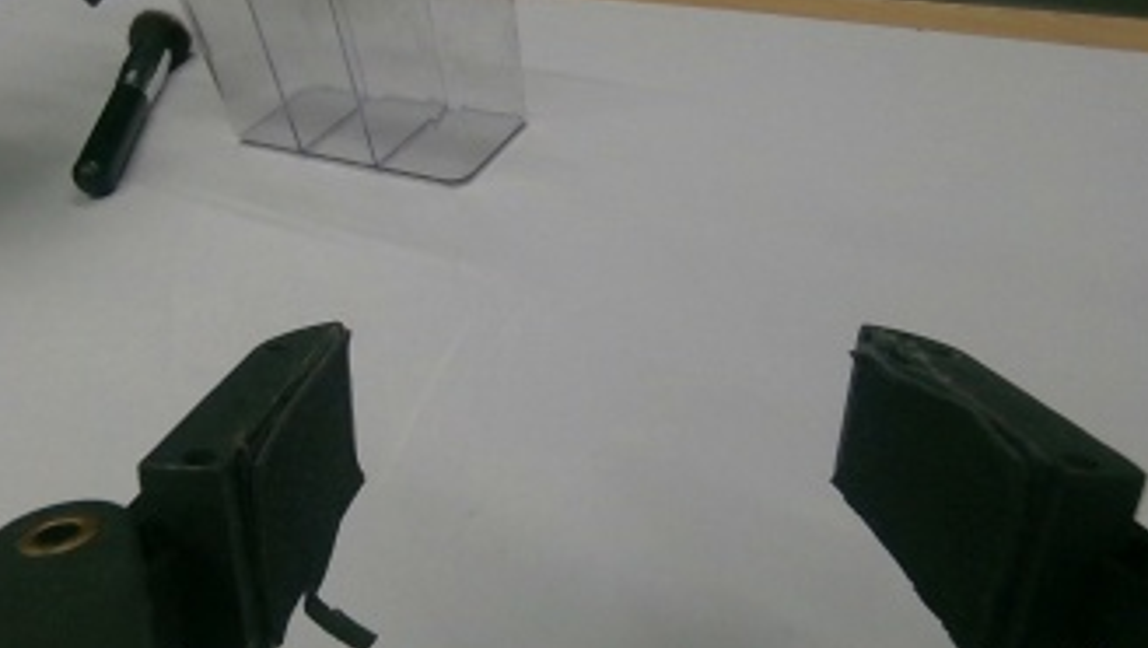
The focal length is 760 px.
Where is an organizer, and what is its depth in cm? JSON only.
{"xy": [355, 33], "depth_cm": 27.1}
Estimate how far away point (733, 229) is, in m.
0.267
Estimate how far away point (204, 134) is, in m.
0.358
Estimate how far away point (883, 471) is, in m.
0.094
